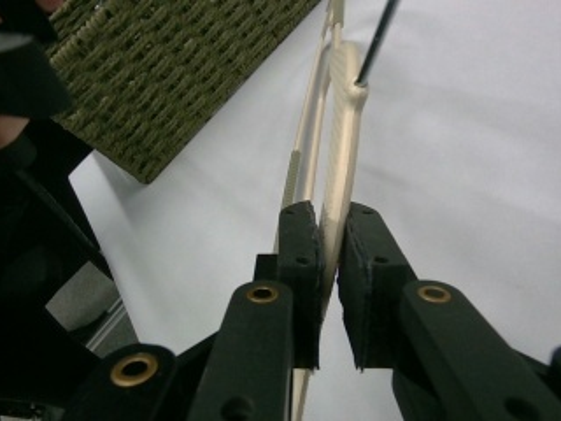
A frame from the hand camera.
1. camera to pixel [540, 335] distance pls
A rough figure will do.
Approximately 13 centimeters
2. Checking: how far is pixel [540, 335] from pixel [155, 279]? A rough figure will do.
Approximately 23 centimeters
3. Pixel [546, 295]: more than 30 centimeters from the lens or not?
No
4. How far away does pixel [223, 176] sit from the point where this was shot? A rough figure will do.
Approximately 29 centimeters
